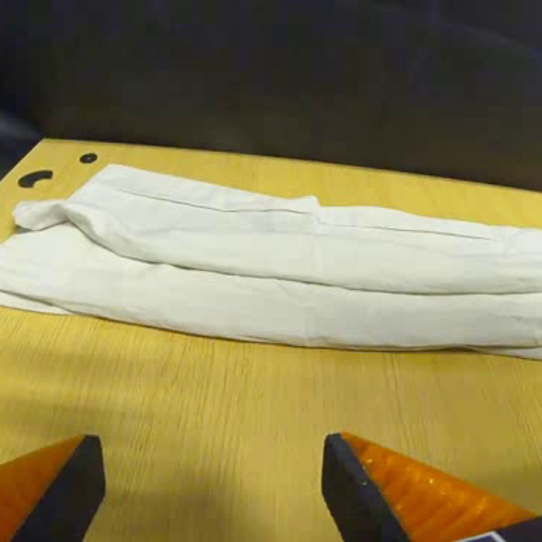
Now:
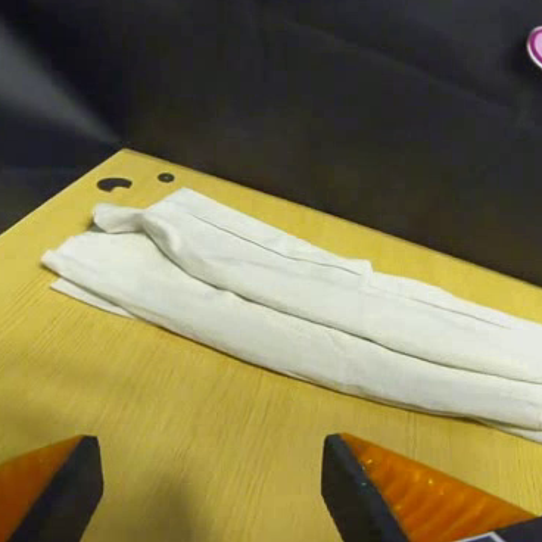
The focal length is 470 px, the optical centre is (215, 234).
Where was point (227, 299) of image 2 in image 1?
[165, 273]
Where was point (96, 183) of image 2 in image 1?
[18, 181]
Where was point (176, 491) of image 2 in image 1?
[146, 481]
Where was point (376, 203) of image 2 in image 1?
[307, 140]
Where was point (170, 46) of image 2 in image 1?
[49, 27]
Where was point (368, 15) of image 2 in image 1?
out of view
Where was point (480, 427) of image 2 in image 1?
[469, 355]
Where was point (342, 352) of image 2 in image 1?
[299, 304]
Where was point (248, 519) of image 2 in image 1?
[229, 504]
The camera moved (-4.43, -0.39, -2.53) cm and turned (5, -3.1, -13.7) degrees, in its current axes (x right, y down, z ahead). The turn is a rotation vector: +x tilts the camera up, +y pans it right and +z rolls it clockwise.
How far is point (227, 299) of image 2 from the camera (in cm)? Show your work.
Same point in image 1: (165, 273)
Lens distortion: too large to triangulate
Estimated depth ≈ 42.0 cm
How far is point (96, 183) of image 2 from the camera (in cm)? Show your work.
Same point in image 1: (18, 181)
Lens distortion: too large to triangulate
Estimated depth ≈ 58.1 cm
